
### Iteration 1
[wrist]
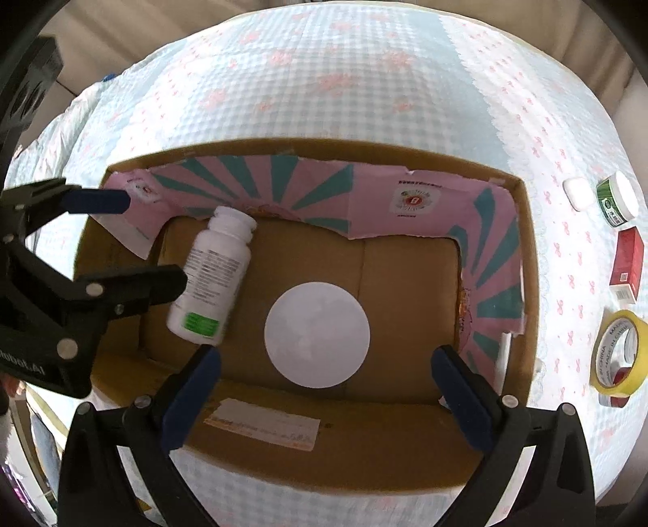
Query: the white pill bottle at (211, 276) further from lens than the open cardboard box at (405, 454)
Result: yes
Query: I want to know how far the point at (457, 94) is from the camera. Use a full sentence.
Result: The image puts the point at (457, 94) at a depth of 8.0 inches.
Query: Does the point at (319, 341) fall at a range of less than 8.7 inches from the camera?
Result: yes
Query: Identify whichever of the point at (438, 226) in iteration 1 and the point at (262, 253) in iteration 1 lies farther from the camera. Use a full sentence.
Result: Of the two, the point at (438, 226) in iteration 1 and the point at (262, 253) in iteration 1, the farther is the point at (262, 253) in iteration 1.
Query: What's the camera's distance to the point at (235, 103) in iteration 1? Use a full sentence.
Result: Seen from the camera, the point at (235, 103) in iteration 1 lies at a depth of 9.5 inches.

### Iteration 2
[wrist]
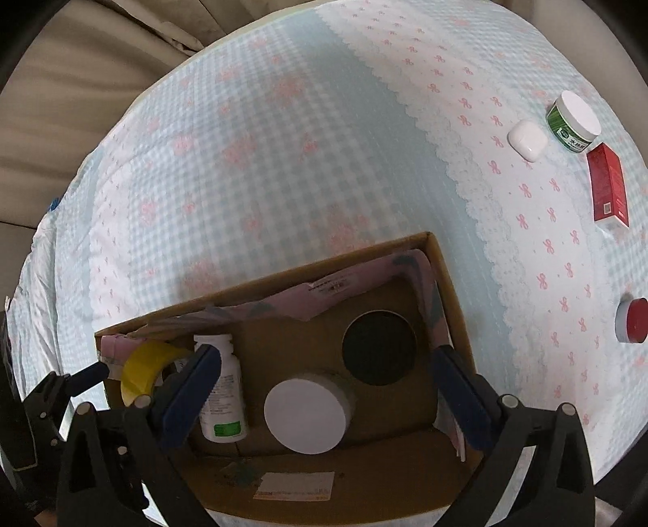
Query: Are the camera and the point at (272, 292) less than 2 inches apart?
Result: no
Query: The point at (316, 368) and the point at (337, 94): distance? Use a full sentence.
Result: The point at (337, 94) lies at a distance from the point at (316, 368) of about 11.2 inches.
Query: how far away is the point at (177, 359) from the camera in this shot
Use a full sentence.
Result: Judging by eye, the point at (177, 359) is 7.4 inches from the camera.

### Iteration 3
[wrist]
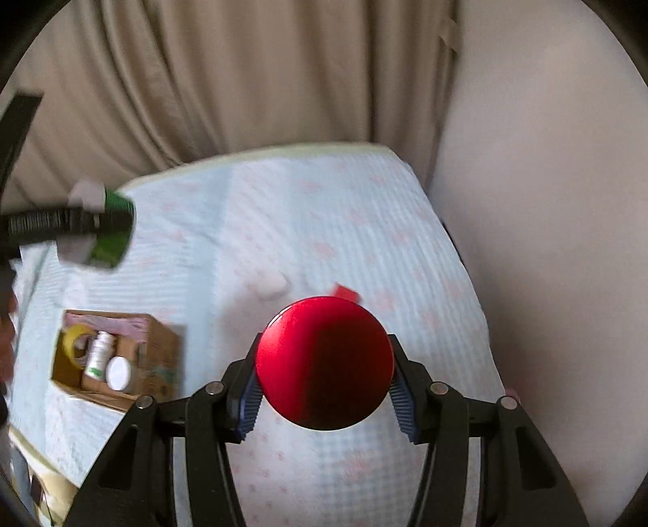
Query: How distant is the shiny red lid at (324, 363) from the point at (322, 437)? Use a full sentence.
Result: The Euclidean distance from the point at (322, 437) to the shiny red lid at (324, 363) measures 11.2 inches.
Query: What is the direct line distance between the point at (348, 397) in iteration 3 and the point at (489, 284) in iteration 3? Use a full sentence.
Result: A straight line from the point at (348, 397) in iteration 3 to the point at (489, 284) in iteration 3 would be 23.6 inches long.
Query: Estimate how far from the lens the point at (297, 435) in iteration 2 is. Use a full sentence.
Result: Seen from the camera, the point at (297, 435) in iteration 2 lies at a depth of 6.4 inches.

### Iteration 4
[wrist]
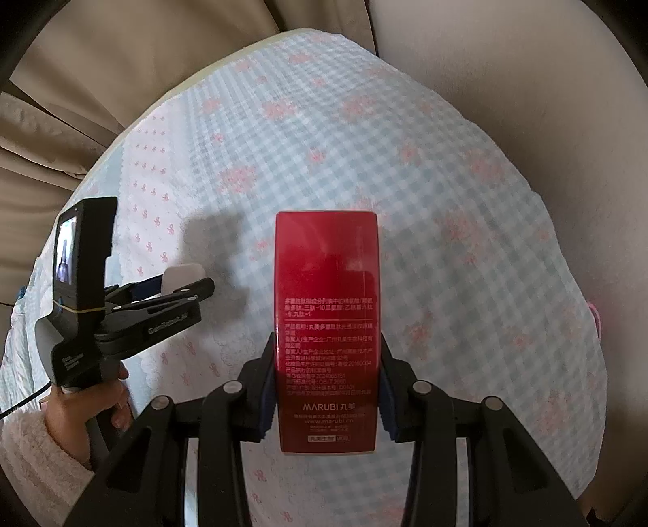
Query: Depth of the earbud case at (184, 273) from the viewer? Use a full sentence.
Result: The depth at the earbud case at (184, 273) is 8.2 inches.
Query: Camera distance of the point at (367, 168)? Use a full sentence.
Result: From the viewpoint of this photo, the point at (367, 168) is 8.4 inches away.
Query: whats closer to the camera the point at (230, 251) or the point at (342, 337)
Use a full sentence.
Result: In the depth comparison of the point at (230, 251) and the point at (342, 337), the closer one is the point at (342, 337).
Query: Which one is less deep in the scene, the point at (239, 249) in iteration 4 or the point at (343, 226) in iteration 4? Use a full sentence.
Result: Depth-wise, of the point at (239, 249) in iteration 4 and the point at (343, 226) in iteration 4, the nearer is the point at (343, 226) in iteration 4.

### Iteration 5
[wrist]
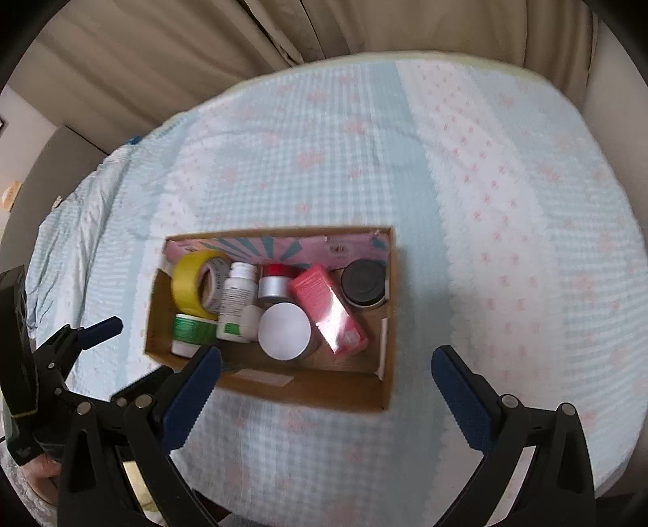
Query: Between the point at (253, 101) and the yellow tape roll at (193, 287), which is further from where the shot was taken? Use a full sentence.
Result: Between the point at (253, 101) and the yellow tape roll at (193, 287), the one that lies farther from the camera is the point at (253, 101).
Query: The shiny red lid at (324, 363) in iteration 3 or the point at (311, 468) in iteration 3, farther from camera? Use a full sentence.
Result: Given the shiny red lid at (324, 363) in iteration 3 and the point at (311, 468) in iteration 3, the farther one from the lens is the point at (311, 468) in iteration 3.
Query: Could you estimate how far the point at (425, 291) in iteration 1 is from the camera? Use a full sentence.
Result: The distance between the lens and the point at (425, 291) in iteration 1 is 7.0 inches.

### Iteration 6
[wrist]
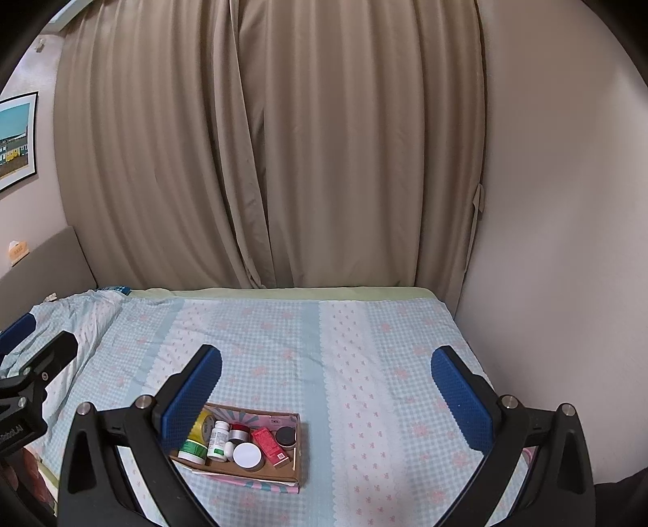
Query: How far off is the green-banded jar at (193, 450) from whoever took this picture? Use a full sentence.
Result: From where the picture was taken, the green-banded jar at (193, 450) is about 15.4 inches away.
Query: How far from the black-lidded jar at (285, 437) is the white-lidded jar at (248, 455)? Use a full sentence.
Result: The straight-line distance between the white-lidded jar at (248, 455) and the black-lidded jar at (285, 437) is 3.8 inches.
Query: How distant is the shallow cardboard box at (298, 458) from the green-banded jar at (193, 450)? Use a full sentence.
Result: In the real scene, the green-banded jar at (193, 450) and the shallow cardboard box at (298, 458) are separated by 9.4 inches, point to point.
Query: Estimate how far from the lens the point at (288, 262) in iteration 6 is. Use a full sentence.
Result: The distance between the lens and the point at (288, 262) in iteration 6 is 41.7 inches.
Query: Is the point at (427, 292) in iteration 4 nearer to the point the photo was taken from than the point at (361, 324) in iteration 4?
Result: no
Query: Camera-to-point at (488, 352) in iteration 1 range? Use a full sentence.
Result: Measured from the camera, the point at (488, 352) in iteration 1 is 4.4 inches away.
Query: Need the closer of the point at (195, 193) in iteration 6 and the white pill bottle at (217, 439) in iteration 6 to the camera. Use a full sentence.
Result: When the point at (195, 193) in iteration 6 and the white pill bottle at (217, 439) in iteration 6 are compared by distance to the camera, the closer is the white pill bottle at (217, 439) in iteration 6.
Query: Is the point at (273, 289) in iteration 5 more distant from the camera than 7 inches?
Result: yes
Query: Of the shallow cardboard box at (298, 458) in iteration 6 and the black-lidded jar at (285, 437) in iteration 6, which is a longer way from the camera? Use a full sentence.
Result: Between the shallow cardboard box at (298, 458) in iteration 6 and the black-lidded jar at (285, 437) in iteration 6, the greater distance from the camera belongs to the black-lidded jar.
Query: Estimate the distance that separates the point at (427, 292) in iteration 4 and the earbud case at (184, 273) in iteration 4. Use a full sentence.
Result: From the point at (427, 292) in iteration 4 to the earbud case at (184, 273) in iteration 4 it is 8.4 inches.
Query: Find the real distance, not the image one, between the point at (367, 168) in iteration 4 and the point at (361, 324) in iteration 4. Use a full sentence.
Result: The actual distance between the point at (367, 168) in iteration 4 and the point at (361, 324) in iteration 4 is close to 7.0 inches.
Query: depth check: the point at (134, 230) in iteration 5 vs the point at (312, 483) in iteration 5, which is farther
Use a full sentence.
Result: Given the point at (134, 230) in iteration 5 and the point at (312, 483) in iteration 5, the farther one from the lens is the point at (134, 230) in iteration 5.
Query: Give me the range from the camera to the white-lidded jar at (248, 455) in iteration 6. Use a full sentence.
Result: From where the picture was taken, the white-lidded jar at (248, 455) in iteration 6 is about 16.7 inches away.
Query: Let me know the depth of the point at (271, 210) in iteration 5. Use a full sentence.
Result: From the lens, the point at (271, 210) in iteration 5 is about 14.6 inches away.
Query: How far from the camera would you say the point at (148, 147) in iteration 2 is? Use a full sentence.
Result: The z-distance from the camera to the point at (148, 147) in iteration 2 is 11.8 inches.
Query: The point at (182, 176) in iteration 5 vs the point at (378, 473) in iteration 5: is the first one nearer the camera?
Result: no
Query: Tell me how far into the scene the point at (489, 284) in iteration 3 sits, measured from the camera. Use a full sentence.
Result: The point at (489, 284) in iteration 3 appears at a camera distance of 20.6 inches.
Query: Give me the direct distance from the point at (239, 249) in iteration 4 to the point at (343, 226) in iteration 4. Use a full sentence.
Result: The point at (343, 226) in iteration 4 lies at a distance from the point at (239, 249) in iteration 4 of about 6.5 inches.
